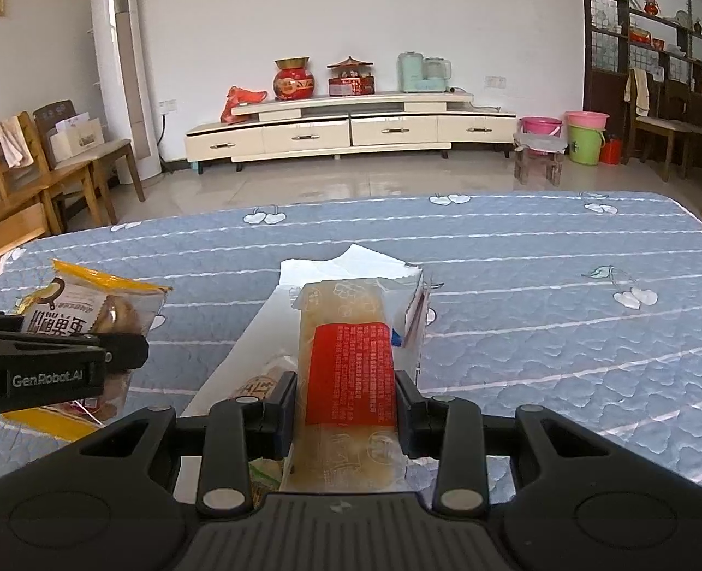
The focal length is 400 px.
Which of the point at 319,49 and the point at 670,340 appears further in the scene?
the point at 319,49

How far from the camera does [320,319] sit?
0.143 m

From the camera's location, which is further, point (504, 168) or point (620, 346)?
point (504, 168)

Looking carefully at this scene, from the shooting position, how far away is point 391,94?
232.3cm

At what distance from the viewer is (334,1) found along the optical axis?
2192mm

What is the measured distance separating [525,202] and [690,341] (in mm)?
333

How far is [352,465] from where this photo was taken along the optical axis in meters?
0.108

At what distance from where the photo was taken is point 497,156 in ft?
7.942

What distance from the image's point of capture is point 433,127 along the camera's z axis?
2357 mm

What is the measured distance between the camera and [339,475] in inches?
4.18

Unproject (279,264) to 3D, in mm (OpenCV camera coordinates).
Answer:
(-77, -23, 444)

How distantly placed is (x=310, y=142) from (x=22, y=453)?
8.187 feet

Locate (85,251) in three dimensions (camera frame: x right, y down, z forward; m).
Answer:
(-0.389, -0.052, 0.519)

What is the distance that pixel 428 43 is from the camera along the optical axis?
2.274 metres

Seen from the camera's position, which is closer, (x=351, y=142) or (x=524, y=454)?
(x=524, y=454)

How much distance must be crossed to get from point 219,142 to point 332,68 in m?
0.898

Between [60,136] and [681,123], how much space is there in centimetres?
419.0

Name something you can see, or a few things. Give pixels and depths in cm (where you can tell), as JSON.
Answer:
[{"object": "white box", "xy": [260, 336]}, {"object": "long red-label packet", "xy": [347, 369], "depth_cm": 12.7}]
